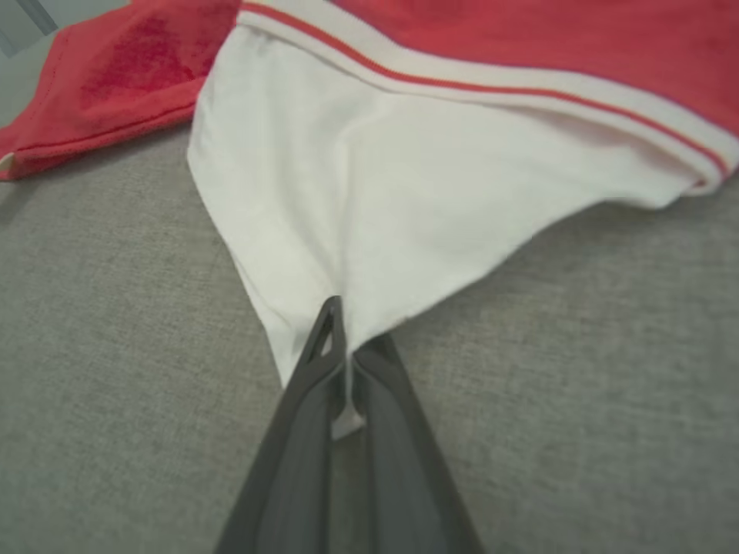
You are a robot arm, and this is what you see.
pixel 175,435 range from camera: 9cm
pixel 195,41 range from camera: 16cm
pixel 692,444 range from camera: 7cm
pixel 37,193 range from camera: 17cm
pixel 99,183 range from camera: 16cm
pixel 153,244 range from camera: 13cm
